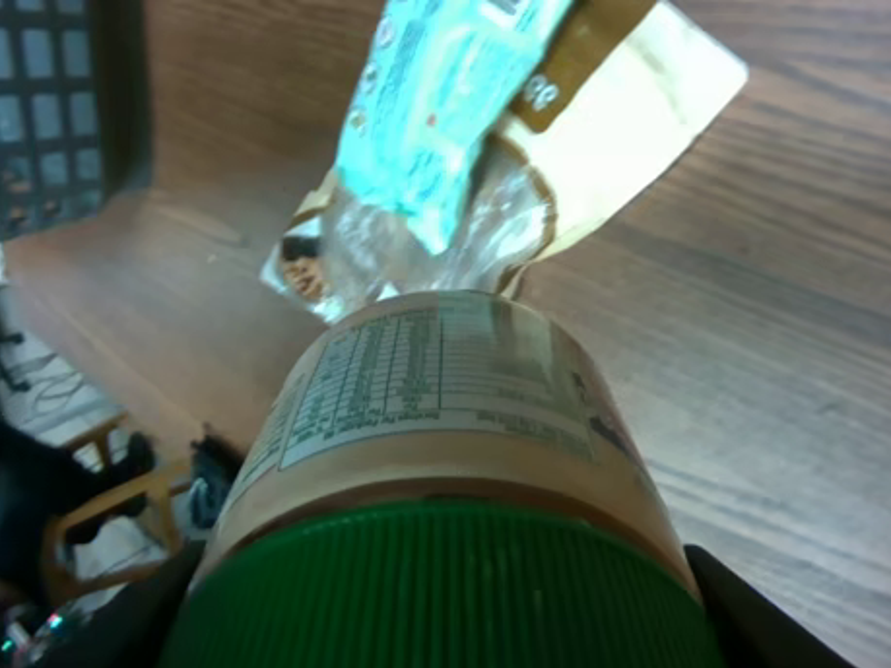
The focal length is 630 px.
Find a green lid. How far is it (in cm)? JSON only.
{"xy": [433, 599], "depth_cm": 5.3}
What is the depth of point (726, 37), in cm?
22.4
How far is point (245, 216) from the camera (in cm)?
42.8
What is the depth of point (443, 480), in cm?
6.4
